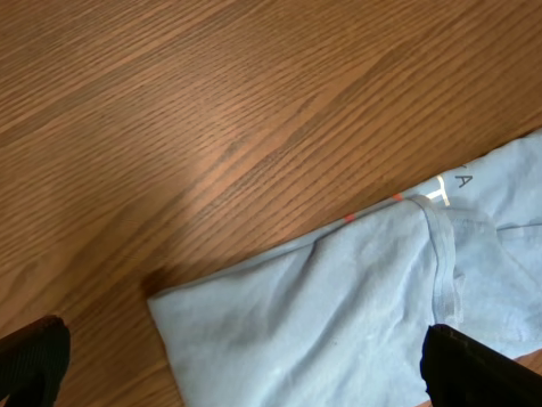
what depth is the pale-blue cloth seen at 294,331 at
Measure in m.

0.302m

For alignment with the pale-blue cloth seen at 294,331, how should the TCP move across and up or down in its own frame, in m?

right 0.038m, down 0.153m

